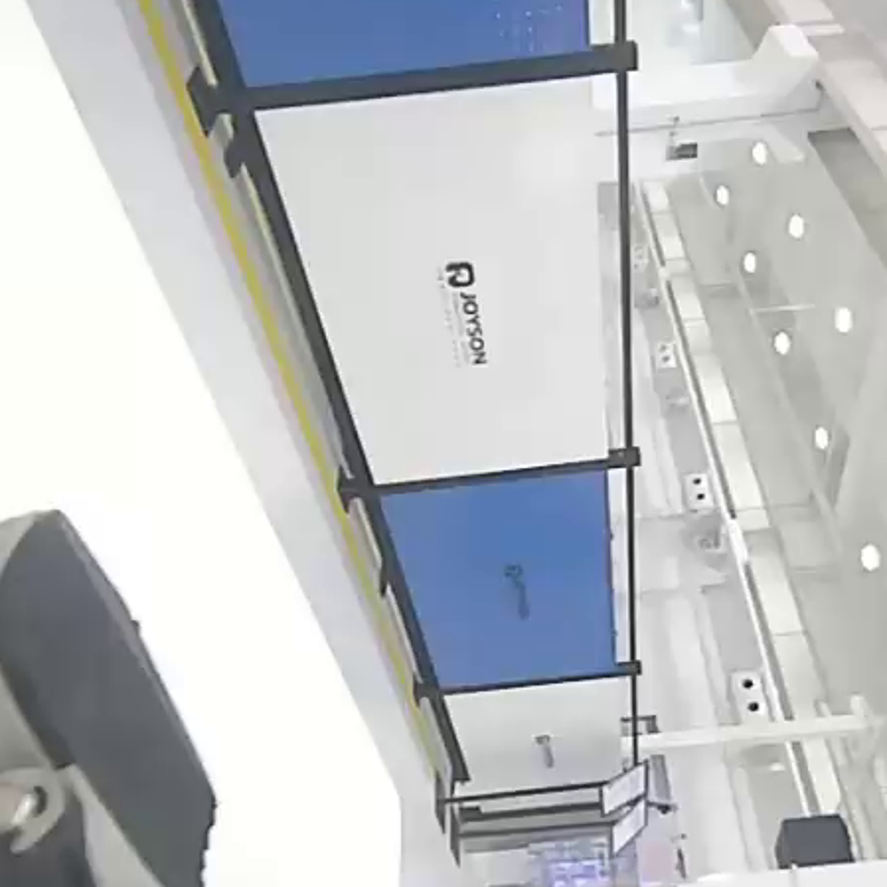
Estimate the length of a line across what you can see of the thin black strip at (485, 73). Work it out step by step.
Physical size ≈ 102.4 cm
Edge pixels: (226, 106), (636, 54)
Apparent size = sqrt((636 - 226)^2 + (106 - 54)^2) = 413 px
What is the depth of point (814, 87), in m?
5.78
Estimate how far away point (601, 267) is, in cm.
243.3
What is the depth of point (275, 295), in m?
2.56
